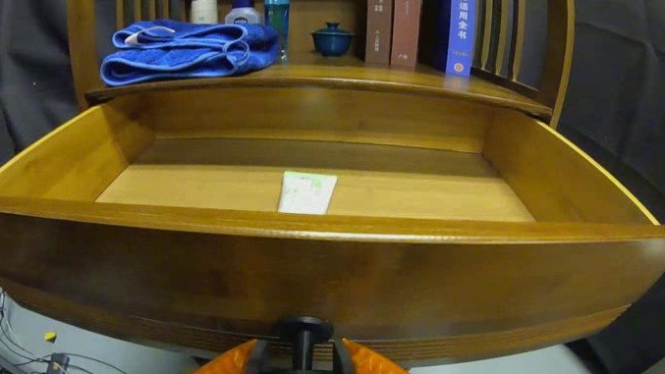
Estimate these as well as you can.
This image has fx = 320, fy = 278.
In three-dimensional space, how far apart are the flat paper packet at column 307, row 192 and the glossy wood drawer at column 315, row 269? 19.3 cm
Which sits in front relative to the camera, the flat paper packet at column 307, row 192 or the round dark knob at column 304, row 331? the round dark knob
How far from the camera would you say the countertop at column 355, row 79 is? 29.0 cm
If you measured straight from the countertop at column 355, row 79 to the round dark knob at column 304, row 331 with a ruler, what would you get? 25.2 cm
